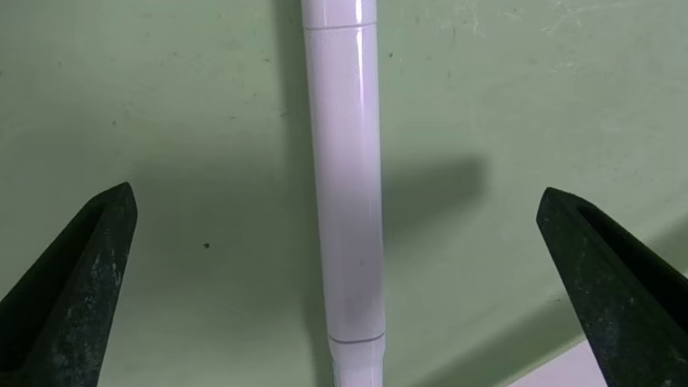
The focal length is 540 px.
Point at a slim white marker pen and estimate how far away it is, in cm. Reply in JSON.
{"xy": [341, 169], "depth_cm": 12.6}
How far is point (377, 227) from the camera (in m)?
0.135
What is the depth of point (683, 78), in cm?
13.5
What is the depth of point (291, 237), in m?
0.149
